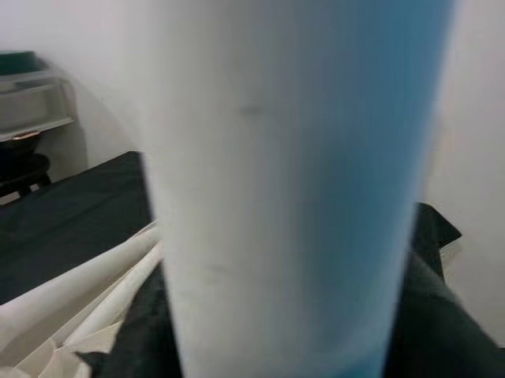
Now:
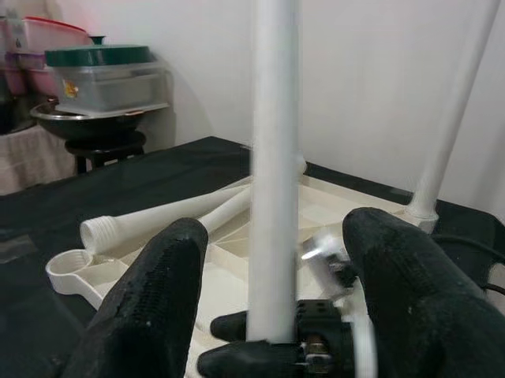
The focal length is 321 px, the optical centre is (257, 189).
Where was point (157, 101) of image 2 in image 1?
[56, 116]
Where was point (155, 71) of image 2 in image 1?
[48, 81]
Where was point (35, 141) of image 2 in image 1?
out of view
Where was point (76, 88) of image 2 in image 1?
out of view
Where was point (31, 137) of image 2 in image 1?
out of view
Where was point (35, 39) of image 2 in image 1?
out of view
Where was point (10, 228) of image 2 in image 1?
out of view
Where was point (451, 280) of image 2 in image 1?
on the gripper
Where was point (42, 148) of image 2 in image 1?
out of view
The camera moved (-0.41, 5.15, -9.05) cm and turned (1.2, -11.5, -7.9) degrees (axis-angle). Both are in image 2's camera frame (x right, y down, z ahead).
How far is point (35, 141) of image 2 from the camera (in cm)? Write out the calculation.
Same point in image 1: out of view, so can't triangulate
Estimated depth ≈ 101.4 cm
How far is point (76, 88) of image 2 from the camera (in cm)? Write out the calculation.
Same point in image 1: out of view, so can't triangulate
Estimated depth ≈ 91.6 cm
